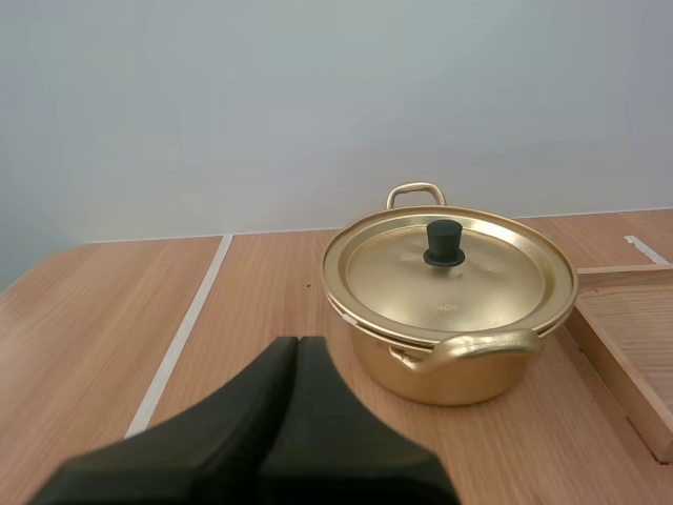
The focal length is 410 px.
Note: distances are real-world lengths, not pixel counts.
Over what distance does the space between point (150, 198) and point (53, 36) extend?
0.177m

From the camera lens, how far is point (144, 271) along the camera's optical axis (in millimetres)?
437

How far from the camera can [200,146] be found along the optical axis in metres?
0.447

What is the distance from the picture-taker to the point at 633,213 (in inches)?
19.00

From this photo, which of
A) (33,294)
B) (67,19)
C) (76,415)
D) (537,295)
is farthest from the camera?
(33,294)

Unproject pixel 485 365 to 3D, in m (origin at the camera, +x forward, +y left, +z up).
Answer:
(0.226, -0.078, -0.063)

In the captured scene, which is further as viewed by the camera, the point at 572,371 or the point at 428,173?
the point at 428,173

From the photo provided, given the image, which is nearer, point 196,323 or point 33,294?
point 196,323

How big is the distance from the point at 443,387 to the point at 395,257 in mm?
94

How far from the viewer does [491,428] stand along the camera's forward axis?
251 mm

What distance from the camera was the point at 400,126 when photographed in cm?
43.8

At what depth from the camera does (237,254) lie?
0.457 meters

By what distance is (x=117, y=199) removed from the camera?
1.567ft

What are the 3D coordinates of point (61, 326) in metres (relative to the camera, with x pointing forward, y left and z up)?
(0.363, 0.253, -0.067)

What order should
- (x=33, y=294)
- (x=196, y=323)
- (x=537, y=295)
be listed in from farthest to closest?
(x=33, y=294) → (x=196, y=323) → (x=537, y=295)

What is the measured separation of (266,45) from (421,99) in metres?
0.163

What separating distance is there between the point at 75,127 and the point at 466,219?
41.5 centimetres

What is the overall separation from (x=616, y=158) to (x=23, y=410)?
1.962 feet

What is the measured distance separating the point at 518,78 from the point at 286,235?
303 millimetres

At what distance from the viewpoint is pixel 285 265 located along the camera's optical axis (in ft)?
1.414

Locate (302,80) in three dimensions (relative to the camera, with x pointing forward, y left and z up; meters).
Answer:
(0.413, 0.042, 0.173)

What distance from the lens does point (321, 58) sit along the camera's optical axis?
402 mm

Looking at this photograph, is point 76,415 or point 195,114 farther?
point 195,114
